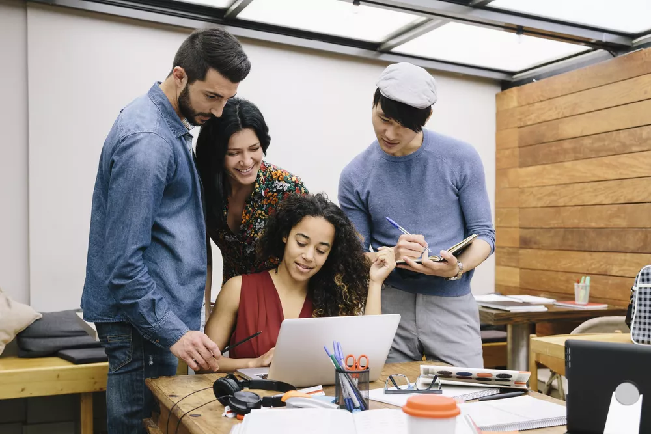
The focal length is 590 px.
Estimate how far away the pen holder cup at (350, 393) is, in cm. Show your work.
Endpoints: (352, 371), (352, 411)
Actual size ≈ 8.4 cm
Apparent size = 411 − 371 = 40 px
Distance from the camera = focal length × actual size / apparent size = 590 × 8.4 / 40 = 123.9 cm
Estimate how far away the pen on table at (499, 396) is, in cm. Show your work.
Endpoints: (478, 398), (526, 392)
Actual size ≈ 11.4 cm
Apparent size = √((526 − 478)² + (398 − 392)²) = 48 px
Distance from the camera = focal length × actual size / apparent size = 590 × 11.4 / 48 = 140.1 cm
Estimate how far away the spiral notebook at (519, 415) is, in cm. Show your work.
Endpoints: (472, 419), (565, 407)
Actual size ≈ 19.3 cm
Apparent size = √((565 − 472)² + (419 − 407)²) = 94 px
Distance from the camera = focal length × actual size / apparent size = 590 × 19.3 / 94 = 121.1 cm
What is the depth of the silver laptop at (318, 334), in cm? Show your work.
Endpoints: (273, 352), (390, 347)
Actual size ≈ 27.9 cm
Apparent size = √((390 − 273)² + (352 − 347)²) = 117 px
Distance from the camera = focal length × actual size / apparent size = 590 × 27.9 / 117 = 140.7 cm
